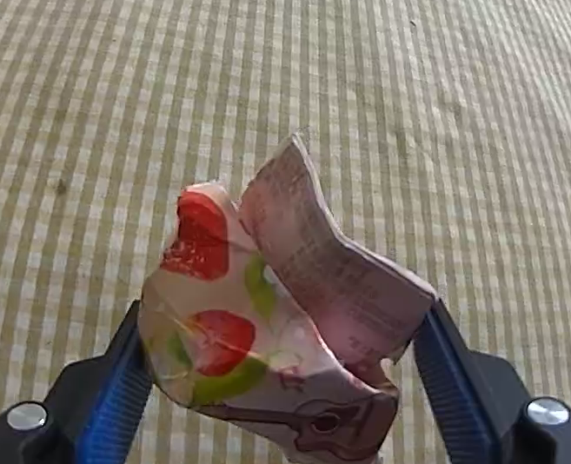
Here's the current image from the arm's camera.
spatial distance the point at (3, 16) to the point at (505, 423) (cm): 26.9
closest to lens, the point at (505, 423) or the point at (441, 265): point at (505, 423)
distance from the point at (200, 41) to the point at (304, 109) (cm): 6.3
the point at (443, 274) to the point at (486, 390) straight line (cm): 16.3
the point at (486, 390) compared to the point at (304, 109), nearer: point at (486, 390)
the point at (200, 41) distance from viewpoint (cm): 25.5
estimated depth of the point at (443, 274) (cm): 24.0
